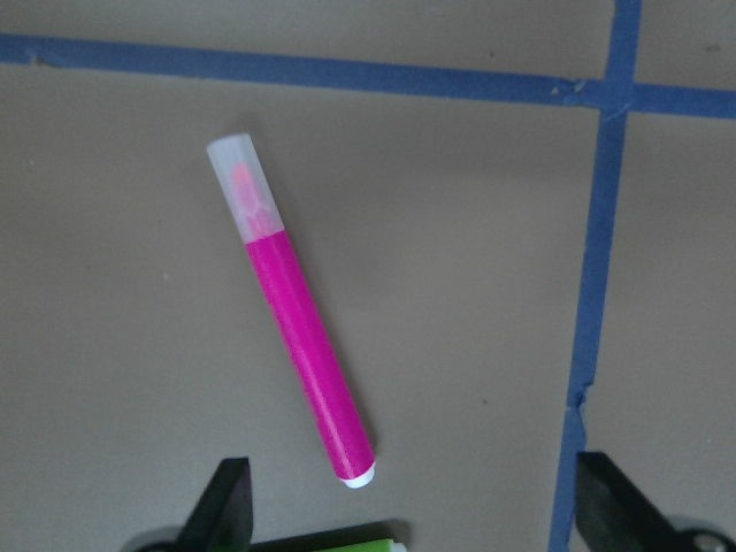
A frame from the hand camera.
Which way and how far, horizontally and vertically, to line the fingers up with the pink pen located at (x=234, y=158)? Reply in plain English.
Needs 59 millimeters left and 95 millimeters up to point at the pink pen.

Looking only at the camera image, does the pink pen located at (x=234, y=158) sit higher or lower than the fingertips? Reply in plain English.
In the camera image, the pink pen located at (x=234, y=158) appears higher than the fingertips.

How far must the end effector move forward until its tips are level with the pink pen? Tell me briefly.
35 millimeters in the pointing direction.

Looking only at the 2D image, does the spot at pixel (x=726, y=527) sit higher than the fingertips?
No.

